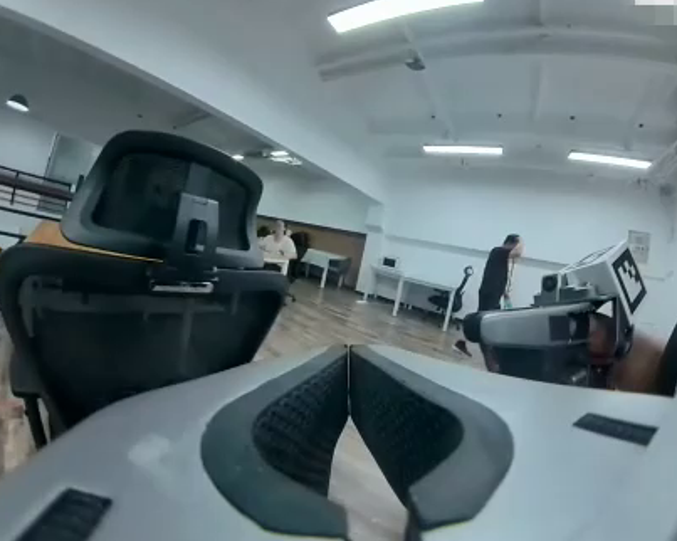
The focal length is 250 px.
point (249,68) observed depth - 242.3cm
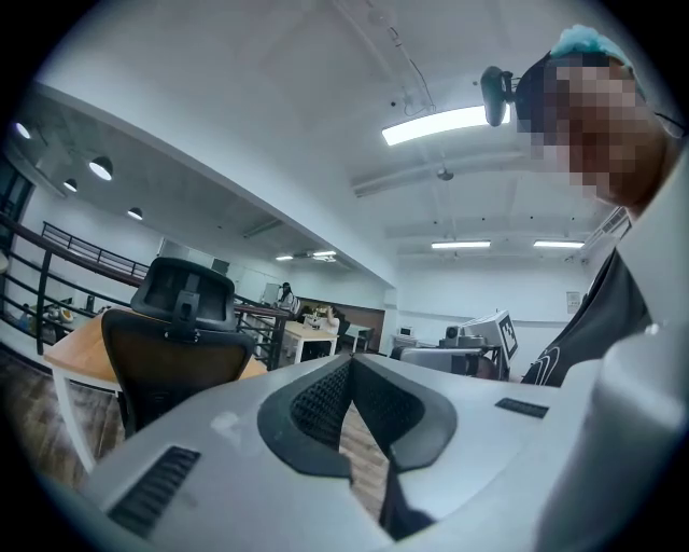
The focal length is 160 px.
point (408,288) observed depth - 487.8cm
